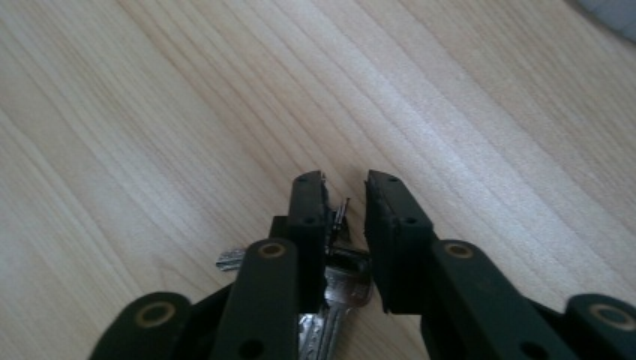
- the spot at <219, 111> camera depth: 123 mm
- the spot at <59, 318> or the spot at <452, 213> in front: the spot at <452, 213>
- the spot at <431, 38> depth (from camera): 112 mm
- greater camera distance (the spot at <63, 327>, the spot at <563, 122>): the spot at <63, 327>
- line length the spot at <219, 111> to the spot at <431, 38>: 80 mm
- range to the spot at <593, 236>: 106 mm
